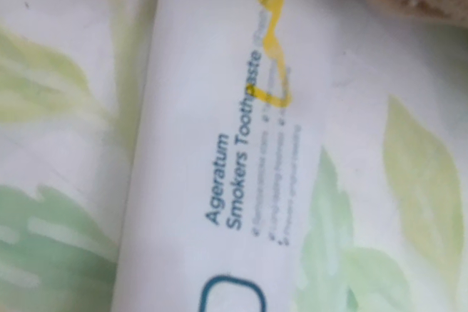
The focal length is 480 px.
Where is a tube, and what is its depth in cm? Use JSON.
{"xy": [244, 31], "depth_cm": 10.3}
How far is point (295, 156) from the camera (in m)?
0.102
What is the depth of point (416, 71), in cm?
12.4
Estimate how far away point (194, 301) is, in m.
0.088
